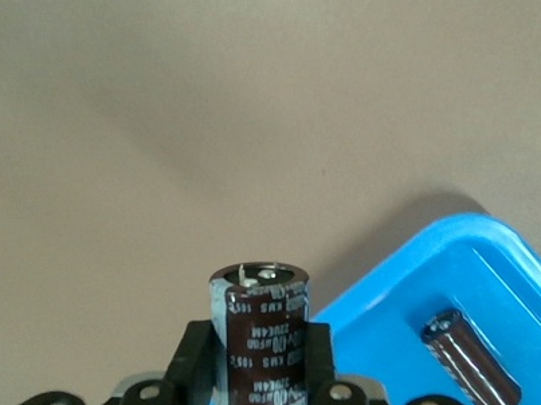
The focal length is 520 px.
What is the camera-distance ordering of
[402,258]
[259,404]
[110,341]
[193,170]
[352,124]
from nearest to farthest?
1. [259,404]
2. [402,258]
3. [352,124]
4. [193,170]
5. [110,341]

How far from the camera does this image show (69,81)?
347 millimetres

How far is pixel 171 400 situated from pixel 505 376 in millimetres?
250

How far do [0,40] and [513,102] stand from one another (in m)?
0.333

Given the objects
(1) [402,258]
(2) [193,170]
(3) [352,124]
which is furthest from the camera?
(2) [193,170]

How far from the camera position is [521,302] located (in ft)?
1.035

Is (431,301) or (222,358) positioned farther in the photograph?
(431,301)

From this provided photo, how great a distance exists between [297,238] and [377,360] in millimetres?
95

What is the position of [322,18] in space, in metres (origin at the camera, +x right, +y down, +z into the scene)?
(0.032, -0.112, 0.309)

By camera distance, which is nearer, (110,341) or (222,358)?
(222,358)

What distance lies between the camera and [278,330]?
14.8cm

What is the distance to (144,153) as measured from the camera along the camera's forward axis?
0.346 metres

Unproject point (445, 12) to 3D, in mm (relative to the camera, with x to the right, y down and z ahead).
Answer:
(102, -111, 295)

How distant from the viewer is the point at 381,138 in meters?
0.315

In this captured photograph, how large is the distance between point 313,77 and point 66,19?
16.8 centimetres

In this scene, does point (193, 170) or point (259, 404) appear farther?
point (193, 170)

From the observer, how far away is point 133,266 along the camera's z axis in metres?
0.362

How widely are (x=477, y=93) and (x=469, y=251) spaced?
0.096m

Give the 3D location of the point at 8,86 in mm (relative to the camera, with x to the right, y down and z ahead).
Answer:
(-178, -79, 355)

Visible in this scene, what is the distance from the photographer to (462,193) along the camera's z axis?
312 millimetres

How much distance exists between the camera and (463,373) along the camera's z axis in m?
0.303

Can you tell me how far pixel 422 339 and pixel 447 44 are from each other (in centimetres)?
17.7

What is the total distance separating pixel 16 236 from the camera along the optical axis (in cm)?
37.5
